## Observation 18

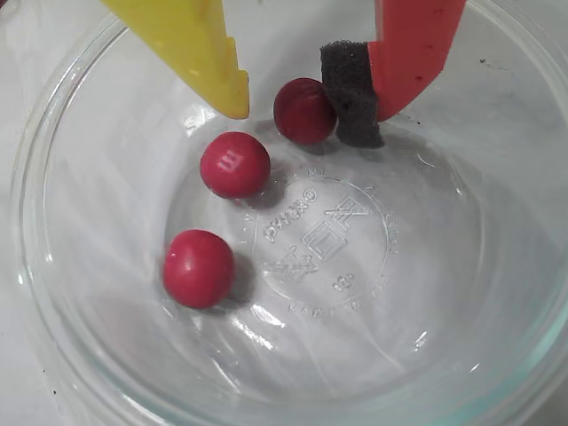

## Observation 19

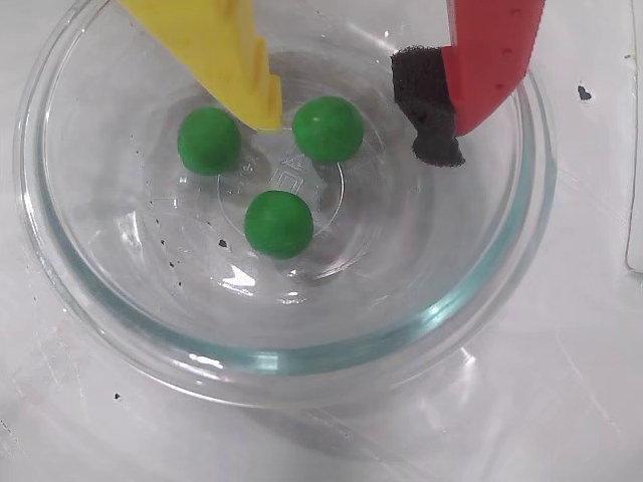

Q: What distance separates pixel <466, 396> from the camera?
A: 0.136 m
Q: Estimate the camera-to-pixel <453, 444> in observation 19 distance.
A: 0.138 m
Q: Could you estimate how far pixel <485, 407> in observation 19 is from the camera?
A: 0.134 m
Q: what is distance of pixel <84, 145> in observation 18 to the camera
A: 0.127 m
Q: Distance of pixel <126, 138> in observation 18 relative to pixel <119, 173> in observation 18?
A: 0.021 m
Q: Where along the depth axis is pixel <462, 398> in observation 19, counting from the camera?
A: 0.136 m
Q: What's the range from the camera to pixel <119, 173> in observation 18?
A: 0.127 m
